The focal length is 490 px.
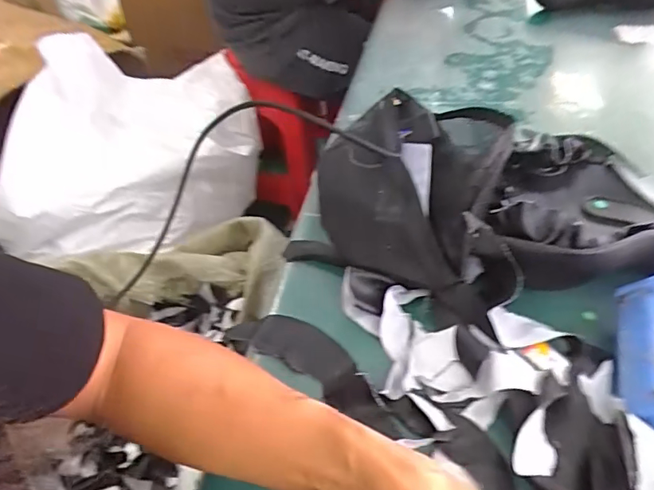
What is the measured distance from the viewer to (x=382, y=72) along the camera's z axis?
0.788 m

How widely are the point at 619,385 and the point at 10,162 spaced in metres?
1.531

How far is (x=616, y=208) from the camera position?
0.442m

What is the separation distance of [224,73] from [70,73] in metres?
0.457

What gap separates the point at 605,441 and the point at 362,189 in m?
0.295

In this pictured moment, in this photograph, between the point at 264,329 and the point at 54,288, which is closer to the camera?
the point at 54,288

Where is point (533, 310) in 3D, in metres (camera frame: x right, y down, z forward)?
(0.183, 0.058, 0.427)

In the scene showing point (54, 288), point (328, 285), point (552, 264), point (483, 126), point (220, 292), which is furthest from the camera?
point (220, 292)

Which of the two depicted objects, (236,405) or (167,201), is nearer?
(236,405)

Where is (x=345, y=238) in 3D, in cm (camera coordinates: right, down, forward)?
(1.9, -0.6, 49.7)

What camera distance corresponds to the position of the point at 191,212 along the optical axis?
1318 millimetres

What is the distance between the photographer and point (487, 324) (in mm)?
414

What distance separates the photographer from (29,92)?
4.357 feet

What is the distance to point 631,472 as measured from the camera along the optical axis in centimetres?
30.5

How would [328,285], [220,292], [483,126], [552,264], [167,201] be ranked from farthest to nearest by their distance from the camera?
[167,201] → [220,292] → [483,126] → [328,285] → [552,264]

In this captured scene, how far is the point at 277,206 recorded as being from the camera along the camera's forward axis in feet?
4.869

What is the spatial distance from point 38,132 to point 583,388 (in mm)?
1501

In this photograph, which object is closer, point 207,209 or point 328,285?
point 328,285

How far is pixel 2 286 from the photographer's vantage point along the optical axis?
24.5 cm

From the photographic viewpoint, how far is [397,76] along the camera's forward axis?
796 mm

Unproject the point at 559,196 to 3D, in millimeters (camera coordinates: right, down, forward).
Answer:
(230, -48, 476)

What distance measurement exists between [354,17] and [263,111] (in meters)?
0.385

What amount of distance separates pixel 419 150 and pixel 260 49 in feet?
2.831
